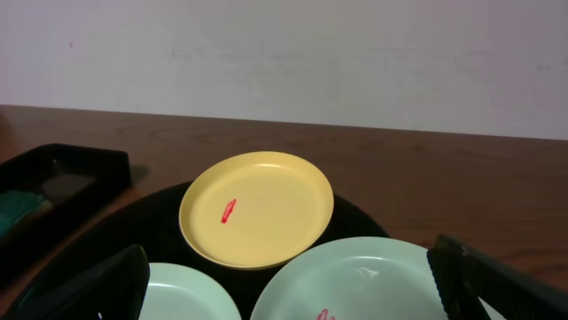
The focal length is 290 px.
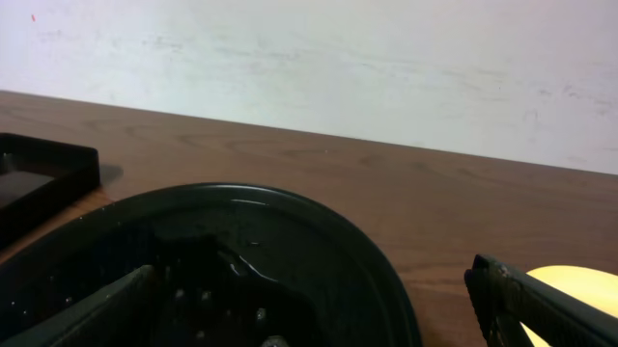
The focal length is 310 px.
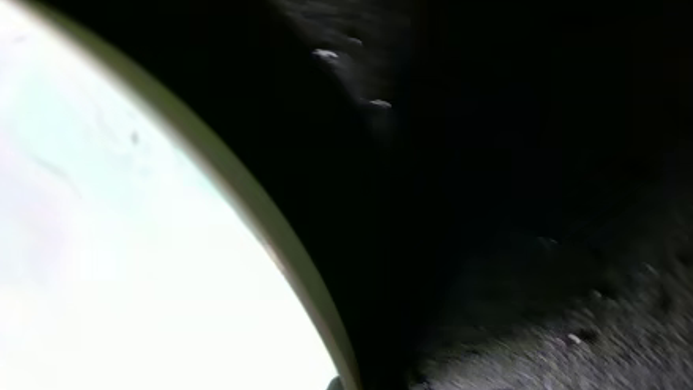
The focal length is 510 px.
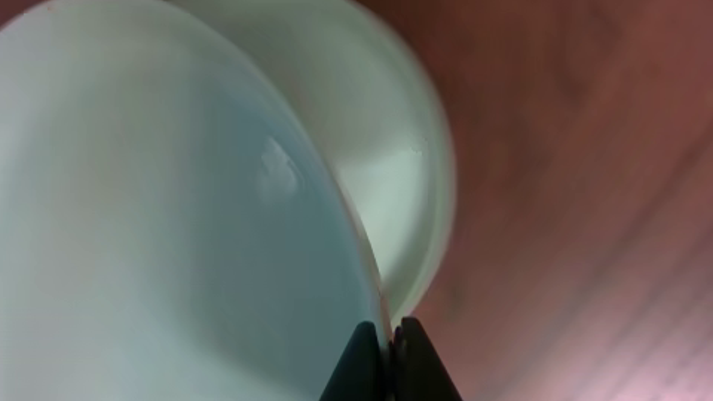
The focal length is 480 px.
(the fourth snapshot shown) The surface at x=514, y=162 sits 0.207 m from the camera.
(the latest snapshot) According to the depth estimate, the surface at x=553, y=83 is 0.202 m from the camera.
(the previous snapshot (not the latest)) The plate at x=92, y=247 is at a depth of 0.108 m.
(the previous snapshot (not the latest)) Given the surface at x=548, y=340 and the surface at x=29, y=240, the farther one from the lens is the surface at x=29, y=240.
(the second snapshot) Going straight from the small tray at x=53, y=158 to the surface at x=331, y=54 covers 0.456 m.
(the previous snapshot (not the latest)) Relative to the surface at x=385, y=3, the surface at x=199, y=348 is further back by 0.034 m.
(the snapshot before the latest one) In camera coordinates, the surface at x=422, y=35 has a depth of 0.075 m.
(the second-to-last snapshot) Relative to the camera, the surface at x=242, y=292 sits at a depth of 0.101 m.
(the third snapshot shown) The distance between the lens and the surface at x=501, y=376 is 0.092 m.
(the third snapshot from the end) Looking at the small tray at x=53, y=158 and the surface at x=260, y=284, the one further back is the small tray at x=53, y=158.
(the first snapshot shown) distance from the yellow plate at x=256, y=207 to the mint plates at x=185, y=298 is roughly 0.131 m
